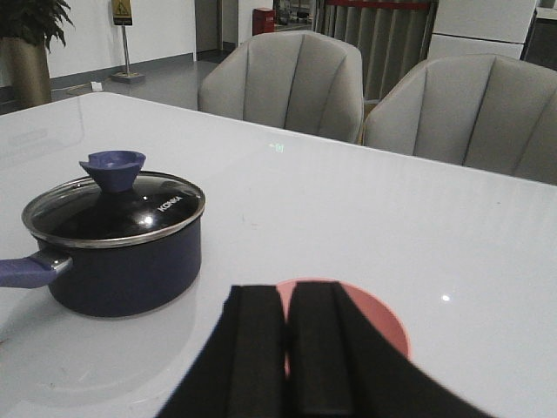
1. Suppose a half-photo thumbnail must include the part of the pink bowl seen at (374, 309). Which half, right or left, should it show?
Right.
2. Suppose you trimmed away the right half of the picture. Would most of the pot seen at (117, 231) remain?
Yes.
